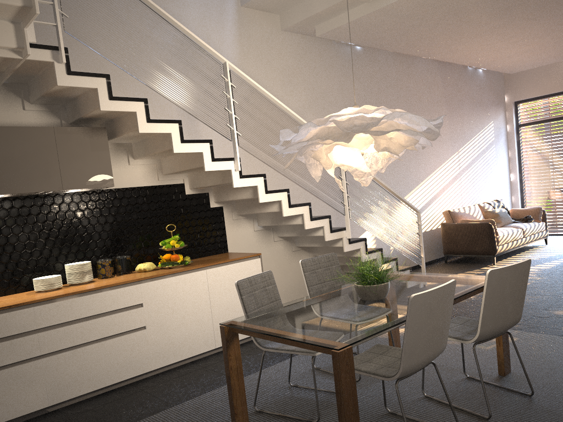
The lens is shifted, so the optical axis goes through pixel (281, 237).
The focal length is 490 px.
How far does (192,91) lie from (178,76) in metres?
0.17

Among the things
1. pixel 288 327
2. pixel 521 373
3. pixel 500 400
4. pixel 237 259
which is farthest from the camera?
pixel 237 259

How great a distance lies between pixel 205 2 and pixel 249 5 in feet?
1.93

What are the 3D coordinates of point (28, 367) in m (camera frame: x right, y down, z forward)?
(-1.90, 0.97, 3.65)

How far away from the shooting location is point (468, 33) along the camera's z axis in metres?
6.80

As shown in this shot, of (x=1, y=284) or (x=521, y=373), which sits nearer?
(x=521, y=373)

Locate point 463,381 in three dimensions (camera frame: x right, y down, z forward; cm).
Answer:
(130, 103, 348)

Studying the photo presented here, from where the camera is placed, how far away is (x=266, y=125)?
4778mm

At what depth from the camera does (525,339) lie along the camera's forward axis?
4.19 metres

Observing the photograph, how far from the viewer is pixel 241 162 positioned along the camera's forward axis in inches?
227

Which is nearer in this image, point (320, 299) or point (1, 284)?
point (320, 299)

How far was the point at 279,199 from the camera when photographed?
16.3ft

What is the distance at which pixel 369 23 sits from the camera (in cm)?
591

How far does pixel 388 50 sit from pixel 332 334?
5.83 metres

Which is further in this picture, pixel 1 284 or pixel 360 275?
pixel 1 284

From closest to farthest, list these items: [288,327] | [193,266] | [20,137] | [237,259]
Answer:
[288,327] < [20,137] < [193,266] < [237,259]

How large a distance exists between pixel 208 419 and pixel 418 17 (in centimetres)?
515

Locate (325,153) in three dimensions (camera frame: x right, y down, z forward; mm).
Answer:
(270, -517, 2966)

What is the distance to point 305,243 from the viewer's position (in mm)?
6160

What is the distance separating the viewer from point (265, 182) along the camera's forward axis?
482 centimetres

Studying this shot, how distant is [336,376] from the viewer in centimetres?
235

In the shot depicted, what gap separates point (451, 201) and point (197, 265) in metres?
5.84

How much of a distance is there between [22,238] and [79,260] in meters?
0.52
